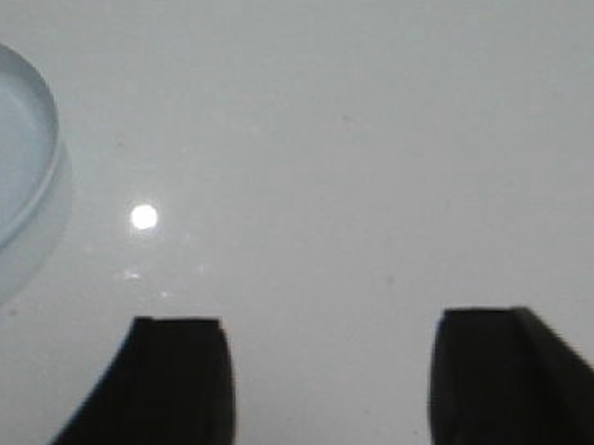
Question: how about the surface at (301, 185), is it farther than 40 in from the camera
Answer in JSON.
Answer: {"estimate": false}

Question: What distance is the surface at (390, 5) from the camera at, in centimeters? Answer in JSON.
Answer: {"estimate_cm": 57.0}

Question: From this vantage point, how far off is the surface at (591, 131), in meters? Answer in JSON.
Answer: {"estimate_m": 0.516}

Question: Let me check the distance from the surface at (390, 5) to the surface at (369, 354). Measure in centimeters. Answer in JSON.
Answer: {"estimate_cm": 26.9}

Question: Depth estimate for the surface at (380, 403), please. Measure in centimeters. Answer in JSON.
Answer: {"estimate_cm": 41.1}

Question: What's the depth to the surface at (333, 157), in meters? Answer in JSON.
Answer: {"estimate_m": 0.492}

